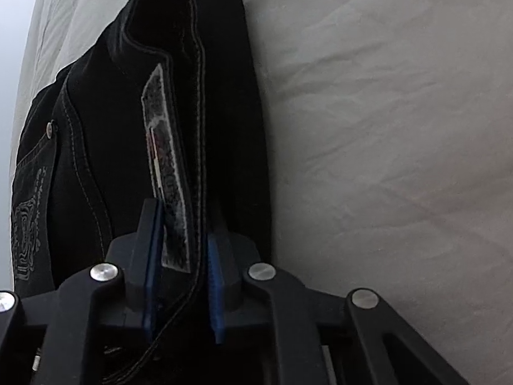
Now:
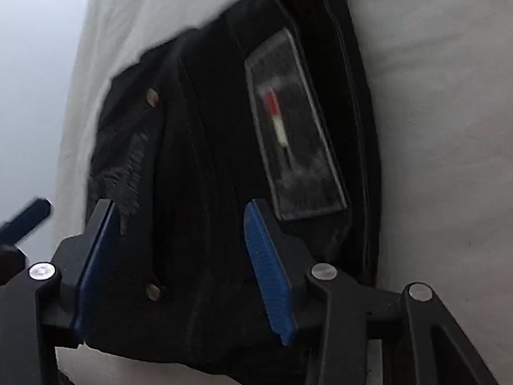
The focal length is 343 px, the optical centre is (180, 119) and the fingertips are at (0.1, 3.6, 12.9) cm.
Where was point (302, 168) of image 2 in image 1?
[169, 216]
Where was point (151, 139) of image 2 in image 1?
[47, 175]
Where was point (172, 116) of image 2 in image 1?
[63, 151]
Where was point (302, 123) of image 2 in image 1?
[168, 168]
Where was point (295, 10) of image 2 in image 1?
[171, 34]
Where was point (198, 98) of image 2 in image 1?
[88, 133]
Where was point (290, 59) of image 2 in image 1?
[157, 97]
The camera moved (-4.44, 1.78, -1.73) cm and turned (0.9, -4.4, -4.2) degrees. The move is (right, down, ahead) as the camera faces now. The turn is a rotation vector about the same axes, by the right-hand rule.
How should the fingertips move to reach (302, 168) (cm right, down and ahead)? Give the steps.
Same point in image 1: (169, 216)
Lens distortion: small
Corrected for the turn = (169, 216) rotated by (-0.9, 4.4, 4.2) degrees = (188, 222)
Parallax in x = 188 - 302 = -114 px
Pixels from centre = 188 - 180 = 8 px
Depth = (focal length * move right - pixels from centre * move ahead) / parallax = (343 * (-4.44) - 8 * (-1.73)) / (-114) = (-1522.92 - (-13.84)) / (-114) = -1509.08 / (-114) = 13.2 cm
Right of the camera ~ 4.9 cm
Down from the camera ~ 2.0 cm
From the fingertips = (right, down, depth) - fingertips = (4.9, 2.0, 13.2) - (0.1, 3.6, 12.9) = (4.8, -1.6, 0.3) cm
Between the fingers? maybe
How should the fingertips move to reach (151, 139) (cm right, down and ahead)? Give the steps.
Same point in image 1: (47, 175)
Lens distortion: too large to triangulate
Depth ~ 21.5 cm
Right of the camera = (x - centre x) * depth / focal length = (151 - 180) * 21.5 / 343 = -1.8 cm
Down from the camera = (y - centre y) * depth / focal length = (139 - 119) * 21.5 / 343 = 1.3 cm
From the fingertips = (right, down, depth) - fingertips = (-1.8, 1.3, 21.5) - (0.1, 3.6, 12.9) = (-1.9, -2.3, 8.6) cm
Between the fingers? no
